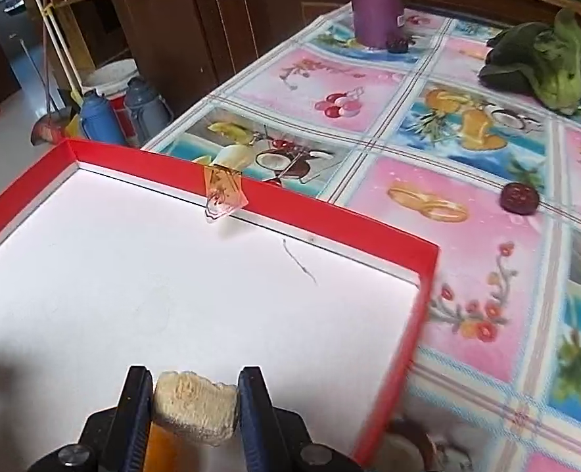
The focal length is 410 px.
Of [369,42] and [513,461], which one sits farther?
[369,42]

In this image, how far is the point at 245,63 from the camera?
4.662 ft

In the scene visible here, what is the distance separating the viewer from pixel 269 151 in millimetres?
290

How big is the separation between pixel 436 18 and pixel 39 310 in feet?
1.958

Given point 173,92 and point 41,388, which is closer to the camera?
point 41,388

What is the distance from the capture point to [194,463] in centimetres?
13.7

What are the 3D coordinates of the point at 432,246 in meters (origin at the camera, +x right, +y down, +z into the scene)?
(0.066, 0.004, 0.180)

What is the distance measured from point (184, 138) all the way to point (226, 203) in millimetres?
117

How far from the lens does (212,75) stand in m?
1.420

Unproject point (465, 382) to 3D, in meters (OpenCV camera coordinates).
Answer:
(0.082, 0.062, 0.162)

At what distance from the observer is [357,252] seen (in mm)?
204

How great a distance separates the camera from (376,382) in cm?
16.2

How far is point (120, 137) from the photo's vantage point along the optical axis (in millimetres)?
1551

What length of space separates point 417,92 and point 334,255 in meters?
0.217

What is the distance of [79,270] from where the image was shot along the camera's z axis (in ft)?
0.677

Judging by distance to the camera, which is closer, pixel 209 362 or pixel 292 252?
pixel 209 362

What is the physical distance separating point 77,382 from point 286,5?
1383 millimetres
